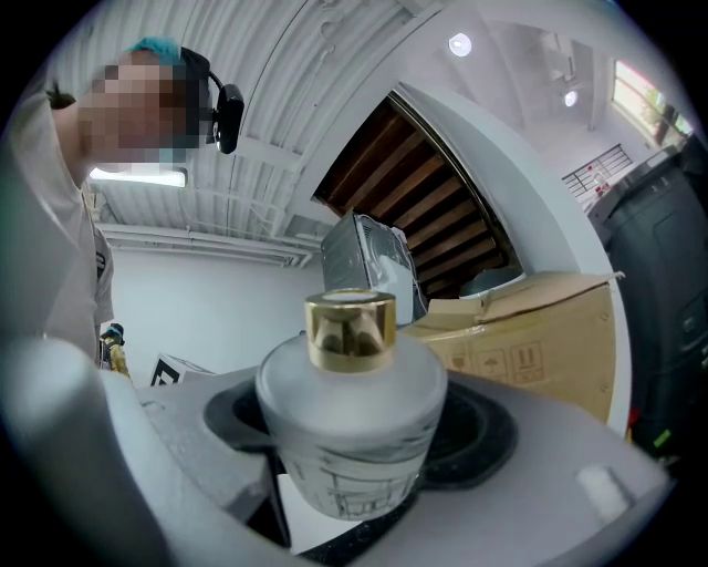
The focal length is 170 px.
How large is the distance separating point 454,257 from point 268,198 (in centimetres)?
253.7

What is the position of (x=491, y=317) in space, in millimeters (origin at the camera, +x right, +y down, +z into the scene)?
(226, 60, 231)

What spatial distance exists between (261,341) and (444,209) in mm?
2824

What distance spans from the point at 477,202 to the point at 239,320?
319.1cm

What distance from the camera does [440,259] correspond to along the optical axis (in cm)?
216.3

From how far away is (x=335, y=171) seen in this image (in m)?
1.694

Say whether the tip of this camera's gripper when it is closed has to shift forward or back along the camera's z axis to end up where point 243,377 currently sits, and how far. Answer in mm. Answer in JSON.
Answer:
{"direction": "back", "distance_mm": 34}

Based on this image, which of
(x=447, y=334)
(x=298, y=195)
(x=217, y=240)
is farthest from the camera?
(x=217, y=240)

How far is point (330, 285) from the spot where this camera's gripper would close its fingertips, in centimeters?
116.2

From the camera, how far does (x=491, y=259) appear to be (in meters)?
1.848

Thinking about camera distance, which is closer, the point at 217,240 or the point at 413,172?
the point at 413,172

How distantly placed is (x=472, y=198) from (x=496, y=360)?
179.2 cm

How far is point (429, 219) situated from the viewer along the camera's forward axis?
5.891 feet

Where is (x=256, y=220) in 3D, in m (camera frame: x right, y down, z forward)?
(-1.443, -0.875, 2.136)

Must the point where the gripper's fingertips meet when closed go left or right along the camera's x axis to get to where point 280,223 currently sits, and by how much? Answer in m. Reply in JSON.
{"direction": "left", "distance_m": 0.933}

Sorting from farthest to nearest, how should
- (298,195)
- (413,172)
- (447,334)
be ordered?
1. (298,195)
2. (413,172)
3. (447,334)

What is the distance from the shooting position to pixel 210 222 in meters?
1.890

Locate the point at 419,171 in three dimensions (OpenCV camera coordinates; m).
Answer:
(0.631, -1.090, 1.421)

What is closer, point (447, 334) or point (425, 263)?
point (447, 334)

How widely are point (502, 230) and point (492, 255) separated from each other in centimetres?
37.0

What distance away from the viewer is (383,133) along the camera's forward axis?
3.931 ft

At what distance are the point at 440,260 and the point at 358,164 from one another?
5.271 feet

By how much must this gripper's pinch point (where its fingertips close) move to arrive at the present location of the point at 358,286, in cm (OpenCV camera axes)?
(2.5, -2.4, 89.2)

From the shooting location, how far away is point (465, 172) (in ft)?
4.828

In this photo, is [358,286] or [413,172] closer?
[358,286]

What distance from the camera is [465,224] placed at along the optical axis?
1.689m

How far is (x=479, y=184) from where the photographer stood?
5.016 ft
